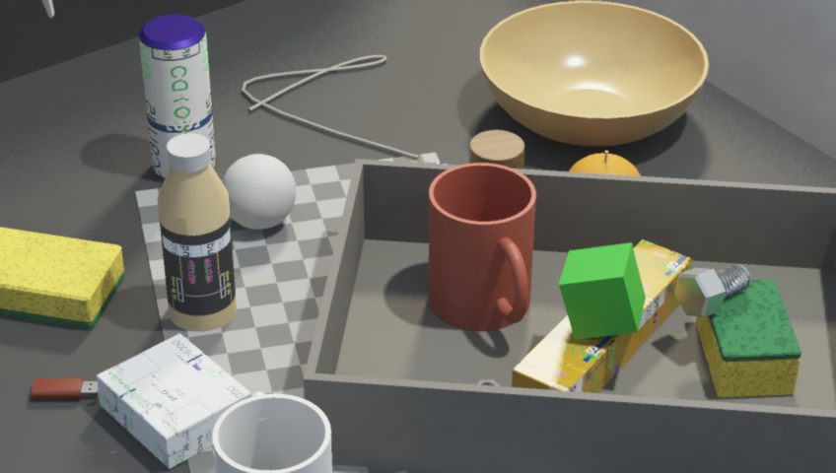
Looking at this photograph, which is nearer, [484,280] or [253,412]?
[253,412]

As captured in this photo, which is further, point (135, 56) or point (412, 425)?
point (135, 56)

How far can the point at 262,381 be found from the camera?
1.291m

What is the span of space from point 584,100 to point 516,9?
0.584 ft

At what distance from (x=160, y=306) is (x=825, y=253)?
51.1 cm

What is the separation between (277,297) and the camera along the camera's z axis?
1.369 metres

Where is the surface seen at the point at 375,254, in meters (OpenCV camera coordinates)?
(-0.034, 0.014, 1.408)

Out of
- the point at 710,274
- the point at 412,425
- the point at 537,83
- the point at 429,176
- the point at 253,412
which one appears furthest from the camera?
the point at 537,83

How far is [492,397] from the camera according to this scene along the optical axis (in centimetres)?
117.2

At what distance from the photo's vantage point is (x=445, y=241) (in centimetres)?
129.7

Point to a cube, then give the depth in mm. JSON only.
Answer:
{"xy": [602, 291], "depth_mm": 1237}

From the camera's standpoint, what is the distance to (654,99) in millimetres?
1584

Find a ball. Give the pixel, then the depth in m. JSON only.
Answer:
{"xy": [259, 191], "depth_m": 1.400}

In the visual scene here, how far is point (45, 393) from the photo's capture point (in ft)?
4.166

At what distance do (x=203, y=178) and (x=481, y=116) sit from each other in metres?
0.375

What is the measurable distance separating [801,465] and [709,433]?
0.066m

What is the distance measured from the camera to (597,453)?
1191 mm

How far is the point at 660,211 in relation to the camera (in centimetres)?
137.9

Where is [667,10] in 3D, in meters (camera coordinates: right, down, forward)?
(0.253, -0.229, 1.822)
